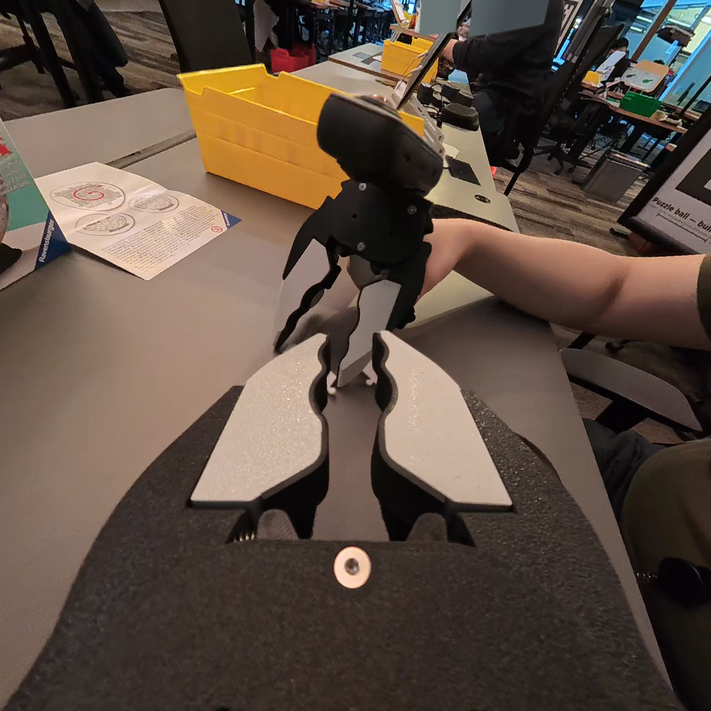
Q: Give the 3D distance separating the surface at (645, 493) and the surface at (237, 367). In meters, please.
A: 0.466 meters
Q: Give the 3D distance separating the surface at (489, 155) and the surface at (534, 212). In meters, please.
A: 1.244 meters
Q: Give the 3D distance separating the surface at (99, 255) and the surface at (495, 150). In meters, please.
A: 2.116 meters
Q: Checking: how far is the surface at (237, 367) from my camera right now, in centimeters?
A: 23.7 centimeters
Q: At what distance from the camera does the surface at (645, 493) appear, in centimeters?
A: 34.8 centimeters
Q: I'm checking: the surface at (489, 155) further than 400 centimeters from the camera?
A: nope
